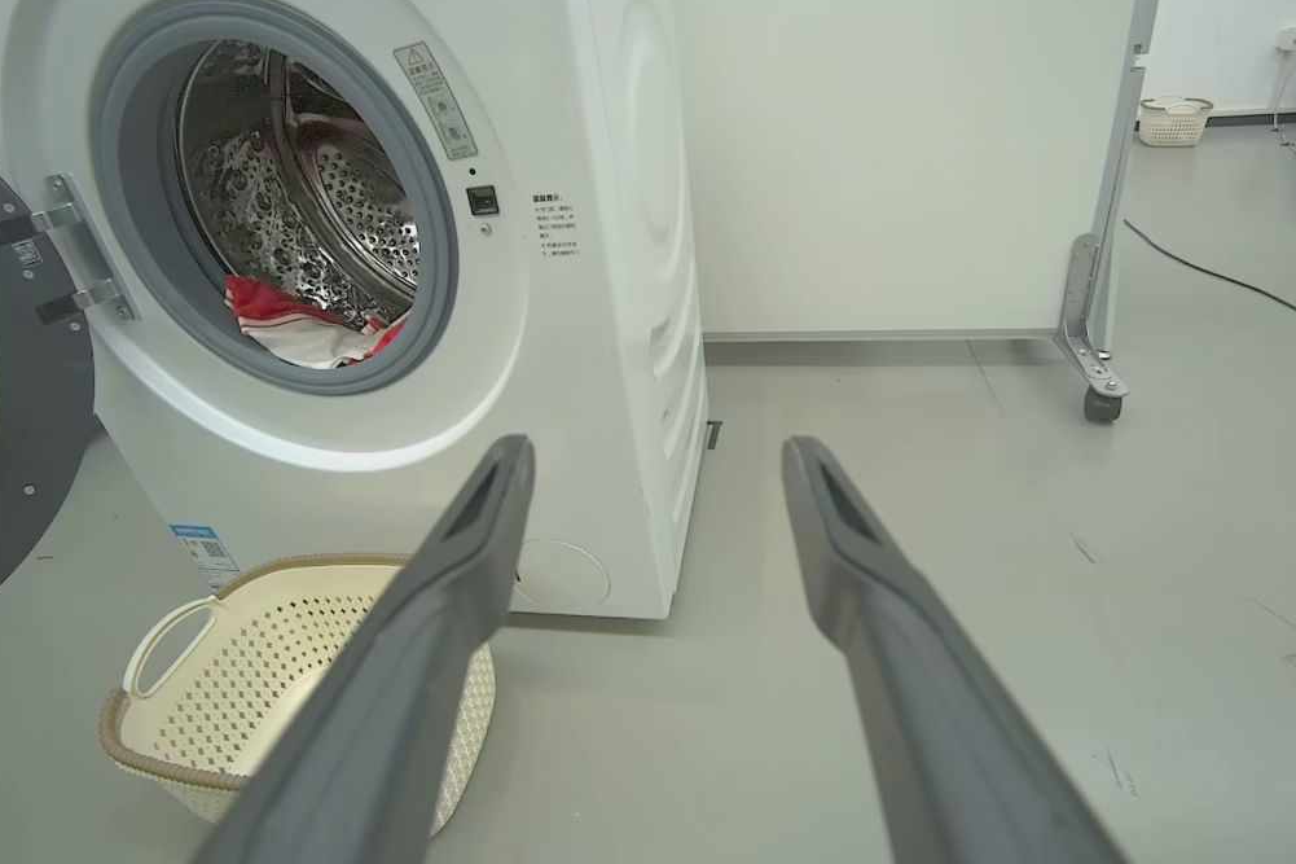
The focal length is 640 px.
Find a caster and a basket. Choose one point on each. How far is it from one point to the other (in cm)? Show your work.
Caster: at (1102, 408), depth ≈ 86.9 cm
Basket: at (193, 729), depth ≈ 53.8 cm
Gap in the image plane ≈ 106.7 cm
Depth gap = 86.9 - 53.8 = 33.1 cm
Total distance = sqrt(gap in the image plane^2 + depth gap^2) = sqrt(106.7^2 + 33.1^2) = 111.7 cm
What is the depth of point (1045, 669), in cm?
57.2
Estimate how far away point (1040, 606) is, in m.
0.634
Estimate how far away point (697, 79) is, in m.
0.903
